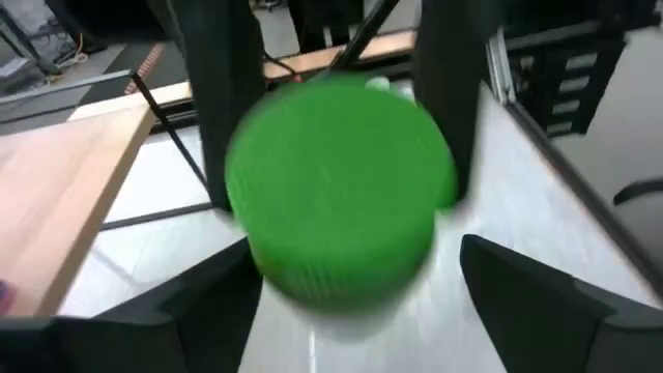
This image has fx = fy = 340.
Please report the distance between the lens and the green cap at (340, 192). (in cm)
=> 6.1 cm.
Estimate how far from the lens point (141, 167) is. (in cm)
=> 50.3 cm.
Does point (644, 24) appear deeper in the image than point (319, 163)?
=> Yes.
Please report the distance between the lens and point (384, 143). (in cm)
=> 6.7 cm.
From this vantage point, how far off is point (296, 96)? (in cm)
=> 7.3 cm.
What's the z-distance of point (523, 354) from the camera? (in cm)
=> 7.7 cm.
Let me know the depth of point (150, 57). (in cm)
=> 311.2 cm.
